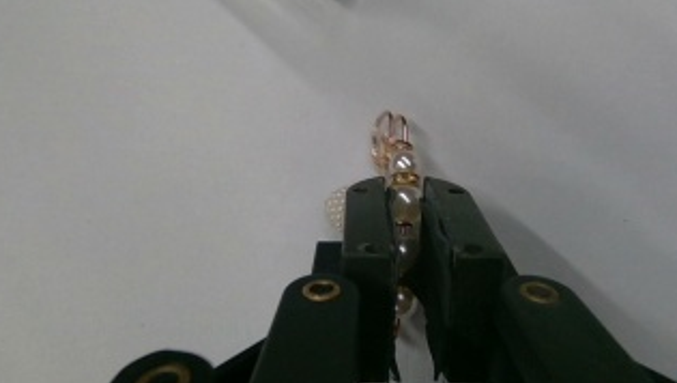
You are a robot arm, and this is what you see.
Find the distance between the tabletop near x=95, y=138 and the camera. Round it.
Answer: The tabletop near x=95, y=138 sits about 15 cm away.
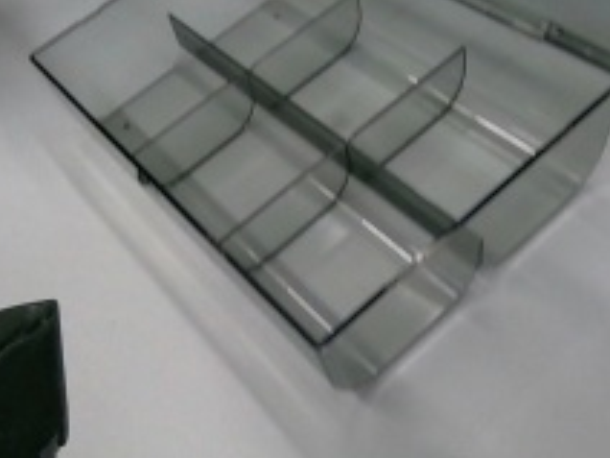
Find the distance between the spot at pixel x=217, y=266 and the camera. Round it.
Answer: The spot at pixel x=217, y=266 sits about 23 cm away.
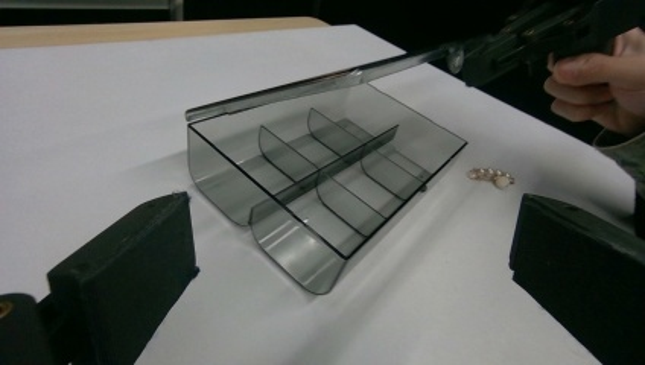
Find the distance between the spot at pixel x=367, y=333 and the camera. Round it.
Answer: The spot at pixel x=367, y=333 sits about 17 cm away.
